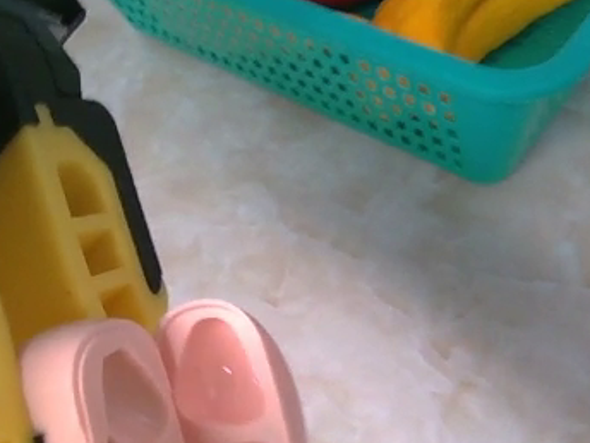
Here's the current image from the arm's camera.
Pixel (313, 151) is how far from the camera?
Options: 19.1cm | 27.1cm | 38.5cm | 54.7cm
38.5cm
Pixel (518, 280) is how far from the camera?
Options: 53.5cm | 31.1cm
31.1cm
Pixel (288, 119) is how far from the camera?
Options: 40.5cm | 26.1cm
40.5cm
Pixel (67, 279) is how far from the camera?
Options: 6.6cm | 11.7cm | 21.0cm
11.7cm
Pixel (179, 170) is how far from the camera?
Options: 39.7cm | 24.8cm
39.7cm
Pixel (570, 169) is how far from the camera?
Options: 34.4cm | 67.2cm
34.4cm
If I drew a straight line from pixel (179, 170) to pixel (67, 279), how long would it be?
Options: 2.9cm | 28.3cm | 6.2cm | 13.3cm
28.3cm
